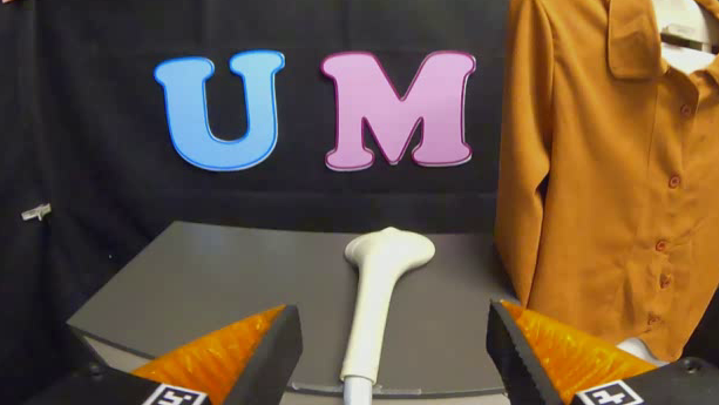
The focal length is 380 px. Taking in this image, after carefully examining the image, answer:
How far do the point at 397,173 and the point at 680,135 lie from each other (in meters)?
0.67

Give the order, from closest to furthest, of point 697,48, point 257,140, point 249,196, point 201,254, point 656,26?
point 656,26 < point 697,48 < point 201,254 < point 257,140 < point 249,196

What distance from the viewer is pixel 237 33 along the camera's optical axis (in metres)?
0.76

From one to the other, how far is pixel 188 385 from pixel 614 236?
446 millimetres

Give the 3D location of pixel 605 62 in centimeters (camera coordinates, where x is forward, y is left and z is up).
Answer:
(31.1, -25.3, 15.7)

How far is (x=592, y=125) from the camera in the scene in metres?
0.33

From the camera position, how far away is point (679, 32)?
0.938 ft

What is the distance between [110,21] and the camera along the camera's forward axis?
69.8 cm

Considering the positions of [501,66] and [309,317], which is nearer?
[309,317]

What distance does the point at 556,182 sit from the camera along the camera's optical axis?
0.36 metres

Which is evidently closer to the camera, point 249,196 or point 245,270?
point 245,270

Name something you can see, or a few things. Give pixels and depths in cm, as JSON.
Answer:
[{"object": "orange button-up shirt", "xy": [636, 168], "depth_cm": 34.5}]

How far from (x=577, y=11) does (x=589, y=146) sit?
16.6 centimetres

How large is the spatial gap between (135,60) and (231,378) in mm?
938

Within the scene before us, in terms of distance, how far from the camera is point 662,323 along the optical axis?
411 millimetres

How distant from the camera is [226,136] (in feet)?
2.85

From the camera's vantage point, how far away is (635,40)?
0.28 metres

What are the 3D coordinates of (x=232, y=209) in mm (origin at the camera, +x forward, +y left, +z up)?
(958, 327, -28)
